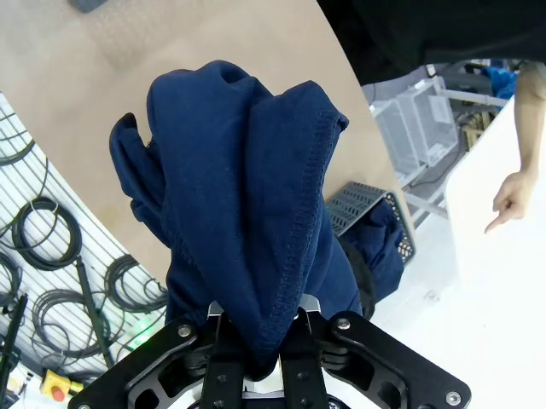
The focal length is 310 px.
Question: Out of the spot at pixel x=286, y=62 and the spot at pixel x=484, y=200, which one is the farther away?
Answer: the spot at pixel x=484, y=200

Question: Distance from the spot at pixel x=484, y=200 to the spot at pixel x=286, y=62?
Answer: 94.9 cm

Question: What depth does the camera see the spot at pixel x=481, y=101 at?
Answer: 158.1 cm

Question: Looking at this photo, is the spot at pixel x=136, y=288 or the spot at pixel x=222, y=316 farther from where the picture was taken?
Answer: the spot at pixel x=136, y=288

